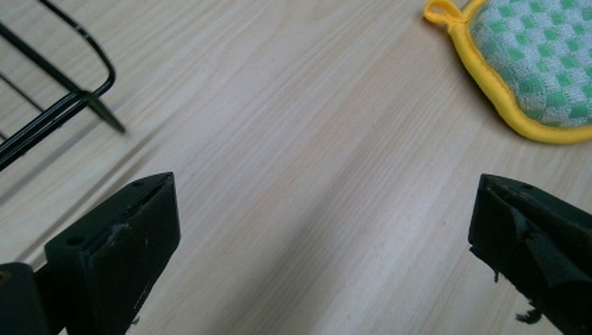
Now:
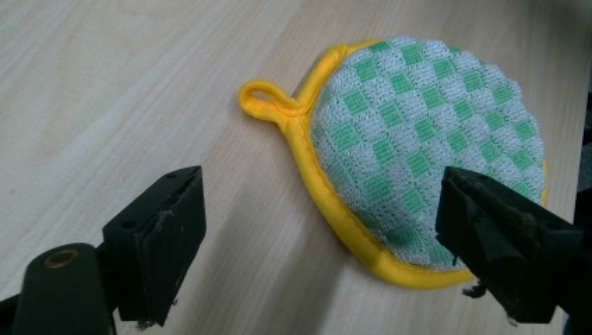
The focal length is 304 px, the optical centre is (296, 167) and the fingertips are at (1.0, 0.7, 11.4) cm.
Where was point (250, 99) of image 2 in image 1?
[430, 11]
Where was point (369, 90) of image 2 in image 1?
[515, 6]
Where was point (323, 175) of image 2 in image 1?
[478, 52]
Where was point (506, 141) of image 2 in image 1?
out of view
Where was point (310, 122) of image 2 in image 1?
[470, 24]
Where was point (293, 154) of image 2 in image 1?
[454, 43]
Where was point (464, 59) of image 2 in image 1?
out of view
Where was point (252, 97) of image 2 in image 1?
[430, 10]
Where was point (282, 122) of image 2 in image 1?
[450, 25]
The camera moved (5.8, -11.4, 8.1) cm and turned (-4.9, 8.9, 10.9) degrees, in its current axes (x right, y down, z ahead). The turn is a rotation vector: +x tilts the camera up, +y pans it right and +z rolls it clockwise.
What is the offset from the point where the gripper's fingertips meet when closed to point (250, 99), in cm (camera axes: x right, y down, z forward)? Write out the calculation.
In image 1: (430, 11)
Lens distortion: small
Without the rotation = (430, 11) rotated by (4.9, -8.9, -10.9) degrees = (349, -33)
Parallax in y = -33 - 99 = -132 px
Pixels from centre = -33 - 167 = -200 px
Depth = (focal length * move down - pixels from centre * move ahead) / parallax = (304 * (-11.4) - (-200) * 8.1) / (-132) = (-3465.6 - (-1620)) / (-132) = -1845.6 / (-132) = 14.0 cm
Right of the camera = (x - centre x) * depth / focal length = (250 - 296) * 14.0 / 304 = -2.1 cm
Down from the camera = (y - centre y) * depth / focal length = (99 - 167) * 14.0 / 304 = -3.1 cm
Offset = (right, down, depth) - fingertips = (-2.1, -3.1, 14.0) - (1.0, 0.7, 11.4) = (-3.1, -3.8, 2.6) cm
If I closed now, would that point be between the fingertips? no
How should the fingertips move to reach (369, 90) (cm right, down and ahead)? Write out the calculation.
In image 1: (515, 6)
Lens distortion: small
Without the rotation = (515, 6) rotated by (4.9, -8.9, -10.9) degrees = (425, -47)
Parallax in y = -47 - 90 = -137 px
Pixels from centre = -47 - 167 = -214 px
Depth = (focal length * move down - pixels from centre * move ahead) / parallax = (304 * (-11.4) - (-214) * 8.1) / (-137) = (-3465.6 - (-1733.4)) / (-137) = -1732.2 / (-137) = 12.6 cm
Right of the camera = (x - centre x) * depth / focal length = (369 - 296) * 12.6 / 304 = 3.0 cm
Down from the camera = (y - centre y) * depth / focal length = (90 - 167) * 12.6 / 304 = -3.2 cm
Offset = (right, down, depth) - fingertips = (3.0, -3.2, 12.6) - (1.0, 0.7, 11.4) = (2.0, -3.9, 1.2) cm
If I closed now, would that point be between the fingertips? no
